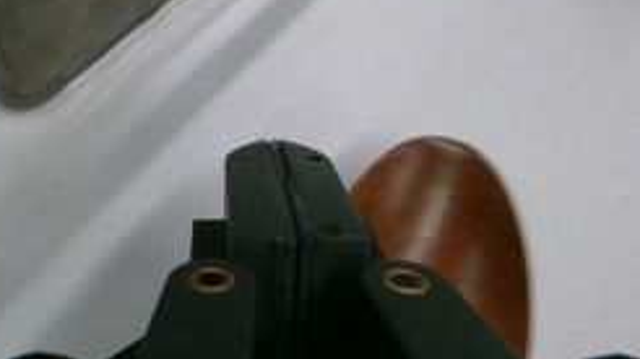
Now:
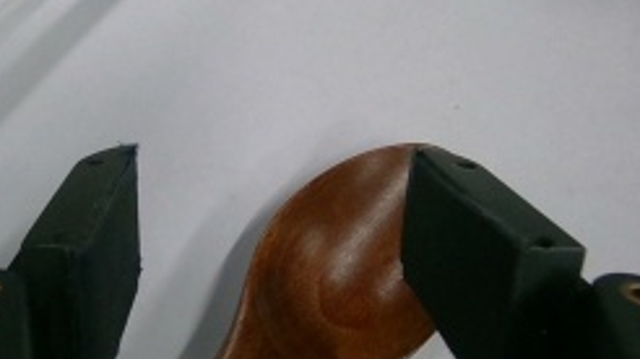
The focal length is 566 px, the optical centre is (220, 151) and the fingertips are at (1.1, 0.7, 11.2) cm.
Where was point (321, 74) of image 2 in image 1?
[475, 148]
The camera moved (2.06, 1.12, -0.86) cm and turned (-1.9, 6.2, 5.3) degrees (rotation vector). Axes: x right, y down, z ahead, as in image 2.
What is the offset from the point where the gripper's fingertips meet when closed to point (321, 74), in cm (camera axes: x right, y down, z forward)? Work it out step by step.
Same point in image 1: (475, 148)
Lens distortion: small
Without the rotation = (475, 148) rotated by (1.9, -6.2, -5.3) degrees = (403, 110)
Disparity in x = 403 − 321 = 82 px
Pixels from centre = 403 − 220 = 183 px
Depth = (focal length × move right − pixels from centre × move ahead) ÷ disparity = (566 × 2.06 − 183 × (-0.86)) ÷ 82 = (1165.96 − (-157.38)) ÷ 82 = 1323.34 ÷ 82 = 16.1 cm
Right of the camera = (x − centre x) × depth ÷ focal length = (321 − 220) × 16.1 ÷ 566 = 2.9 cm
Down from the camera = (y − centre y) × depth ÷ focal length = (74 − 151) × 16.1 ÷ 566 = -2.2 cm
Offset = (right, down, depth) − fingertips = (2.9, -2.2, 16.1) − (1.1, 0.7, 11.2) = (1.8, -2.9, 4.9) cm
Between the fingers? no
